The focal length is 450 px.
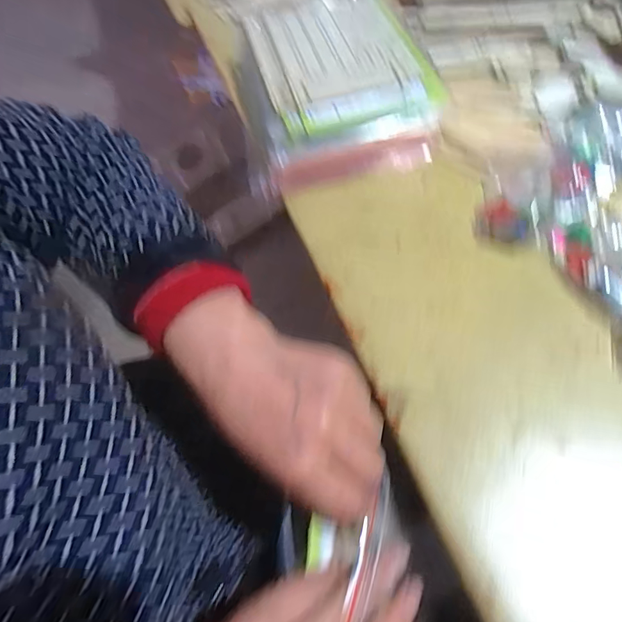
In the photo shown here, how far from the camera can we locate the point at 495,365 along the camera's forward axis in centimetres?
32.5

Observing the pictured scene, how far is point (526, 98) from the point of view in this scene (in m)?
0.439

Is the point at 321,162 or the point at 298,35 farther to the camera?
the point at 298,35

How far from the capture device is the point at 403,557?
27.7 centimetres

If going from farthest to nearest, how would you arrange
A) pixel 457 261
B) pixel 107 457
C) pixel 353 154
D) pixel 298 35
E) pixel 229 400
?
pixel 298 35
pixel 353 154
pixel 457 261
pixel 229 400
pixel 107 457

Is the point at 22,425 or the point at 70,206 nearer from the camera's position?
the point at 22,425

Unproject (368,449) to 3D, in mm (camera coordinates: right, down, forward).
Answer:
(36, 82, 277)

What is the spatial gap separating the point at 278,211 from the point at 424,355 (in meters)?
1.077

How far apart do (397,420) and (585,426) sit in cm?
13.0

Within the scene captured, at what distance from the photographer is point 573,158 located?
0.380 m

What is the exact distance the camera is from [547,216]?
36.2cm

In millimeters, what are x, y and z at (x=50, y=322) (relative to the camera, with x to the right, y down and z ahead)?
(-122, 4, 233)

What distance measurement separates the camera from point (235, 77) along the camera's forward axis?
1.750 ft

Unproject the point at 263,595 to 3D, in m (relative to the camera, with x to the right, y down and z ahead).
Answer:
(-0.023, 0.148, 0.257)

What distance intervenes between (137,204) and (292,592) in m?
0.265

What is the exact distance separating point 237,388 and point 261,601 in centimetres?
10.9

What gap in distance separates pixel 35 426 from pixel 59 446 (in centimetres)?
1.5

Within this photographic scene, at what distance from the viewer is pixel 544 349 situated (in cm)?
32.4

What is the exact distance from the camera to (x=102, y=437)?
23.8cm

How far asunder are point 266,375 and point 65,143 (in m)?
0.218

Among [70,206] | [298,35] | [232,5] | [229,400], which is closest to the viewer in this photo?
[229,400]

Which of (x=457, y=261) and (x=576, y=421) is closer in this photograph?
(x=576, y=421)

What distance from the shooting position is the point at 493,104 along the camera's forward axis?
45.0 centimetres
